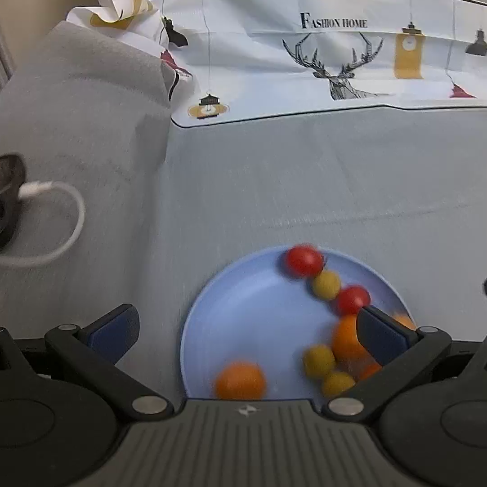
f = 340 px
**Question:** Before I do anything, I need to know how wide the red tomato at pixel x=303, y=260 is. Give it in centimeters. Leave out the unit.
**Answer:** 3.6

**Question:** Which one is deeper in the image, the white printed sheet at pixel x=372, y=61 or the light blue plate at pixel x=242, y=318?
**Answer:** white printed sheet

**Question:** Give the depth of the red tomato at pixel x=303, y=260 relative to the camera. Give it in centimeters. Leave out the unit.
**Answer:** 29.2

